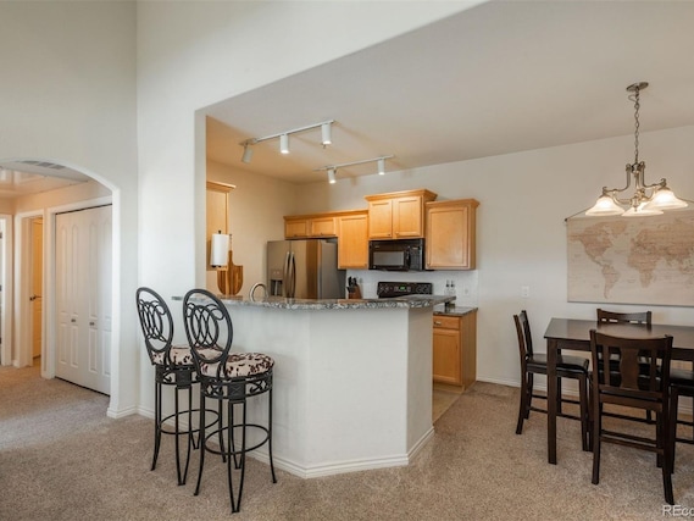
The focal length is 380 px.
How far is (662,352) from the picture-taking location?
2.24 metres

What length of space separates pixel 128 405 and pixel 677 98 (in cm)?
541

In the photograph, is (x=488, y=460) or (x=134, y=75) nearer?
(x=488, y=460)

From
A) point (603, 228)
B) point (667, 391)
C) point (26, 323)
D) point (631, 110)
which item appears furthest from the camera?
point (26, 323)

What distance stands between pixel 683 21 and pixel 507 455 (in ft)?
9.55

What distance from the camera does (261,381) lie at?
7.84 ft

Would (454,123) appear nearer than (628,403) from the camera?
No

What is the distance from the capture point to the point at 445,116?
3389 mm

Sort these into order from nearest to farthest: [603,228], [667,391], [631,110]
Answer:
[667,391] < [631,110] < [603,228]

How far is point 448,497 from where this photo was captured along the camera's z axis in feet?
7.46

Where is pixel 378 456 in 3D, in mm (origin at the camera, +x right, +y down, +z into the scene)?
(217, 1339, 2605)

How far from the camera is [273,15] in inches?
108

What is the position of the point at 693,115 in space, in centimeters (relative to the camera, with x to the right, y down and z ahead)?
(307, -129, 335)

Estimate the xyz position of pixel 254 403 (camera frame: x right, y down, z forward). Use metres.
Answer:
(-0.67, 1.03, 2.77)

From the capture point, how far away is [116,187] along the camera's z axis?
3552 millimetres

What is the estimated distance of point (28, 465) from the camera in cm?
267

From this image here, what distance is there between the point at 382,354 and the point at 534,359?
151 centimetres

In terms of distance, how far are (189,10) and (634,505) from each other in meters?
4.77

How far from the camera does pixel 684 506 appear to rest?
2.20m

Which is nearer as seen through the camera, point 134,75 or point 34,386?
point 134,75

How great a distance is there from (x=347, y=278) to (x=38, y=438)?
3.76m

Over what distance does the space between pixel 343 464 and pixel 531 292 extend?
9.73 feet

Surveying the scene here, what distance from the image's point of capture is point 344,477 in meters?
2.48
